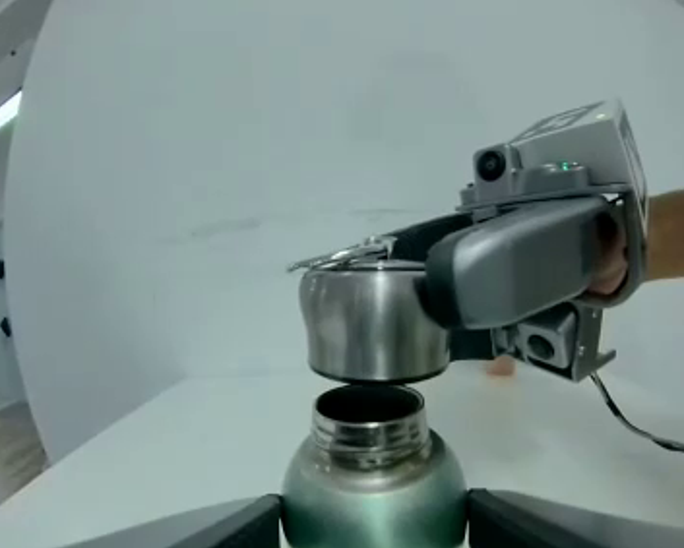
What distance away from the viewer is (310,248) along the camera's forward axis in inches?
21.46

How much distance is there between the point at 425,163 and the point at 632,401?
1.881ft

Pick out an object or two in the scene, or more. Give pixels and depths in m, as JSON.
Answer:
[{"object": "green bottle", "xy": [373, 527], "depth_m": 0.055}, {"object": "steel lid", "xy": [365, 320], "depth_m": 0.075}]

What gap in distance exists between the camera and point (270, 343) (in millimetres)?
539

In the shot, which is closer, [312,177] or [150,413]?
[150,413]

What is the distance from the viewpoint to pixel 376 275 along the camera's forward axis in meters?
0.076

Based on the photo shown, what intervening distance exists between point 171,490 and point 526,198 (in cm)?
36.4

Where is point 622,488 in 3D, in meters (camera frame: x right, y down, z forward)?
(0.266, 0.183, 0.152)

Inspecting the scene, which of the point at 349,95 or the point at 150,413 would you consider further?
the point at 349,95

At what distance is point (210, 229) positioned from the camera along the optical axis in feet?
1.820

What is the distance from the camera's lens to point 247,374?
0.531m

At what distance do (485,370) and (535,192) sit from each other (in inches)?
16.56

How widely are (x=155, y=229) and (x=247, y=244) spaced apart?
20.1 cm

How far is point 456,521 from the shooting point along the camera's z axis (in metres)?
0.061

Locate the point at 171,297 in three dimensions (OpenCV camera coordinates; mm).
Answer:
(-340, 33, 551)

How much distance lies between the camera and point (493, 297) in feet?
0.232

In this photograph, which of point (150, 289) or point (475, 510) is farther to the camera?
point (150, 289)

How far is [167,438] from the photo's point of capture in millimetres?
306
